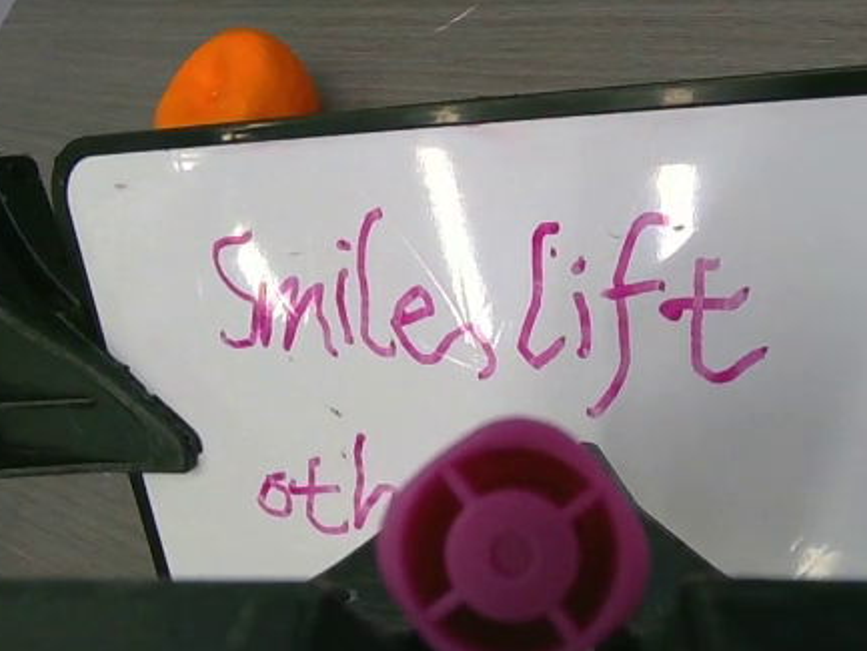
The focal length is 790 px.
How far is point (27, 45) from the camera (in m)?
0.569
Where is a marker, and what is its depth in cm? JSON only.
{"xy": [511, 567], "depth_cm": 5.8}
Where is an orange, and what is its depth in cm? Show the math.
Location: (237, 85)
Edges: (170, 82), (304, 68)
Size in pixels = √((304 − 170)² + (82 − 68)²) = 135 px
Actual size ≈ 6.9 cm
Distance from the camera = focal length × actual size ÷ size in pixels = 790 × 6.9 ÷ 135 = 40.4 cm
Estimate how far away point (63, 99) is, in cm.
52.9
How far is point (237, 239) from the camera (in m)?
0.219
